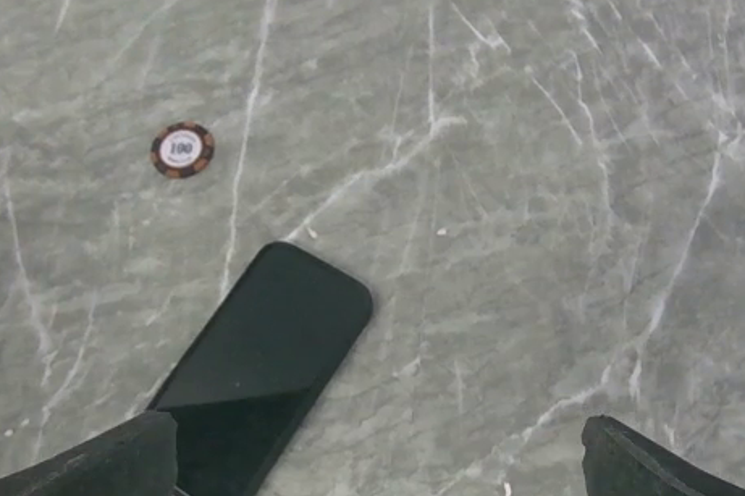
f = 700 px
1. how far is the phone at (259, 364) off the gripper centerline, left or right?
7.3 cm left
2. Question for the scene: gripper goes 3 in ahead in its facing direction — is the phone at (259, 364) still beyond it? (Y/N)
Y
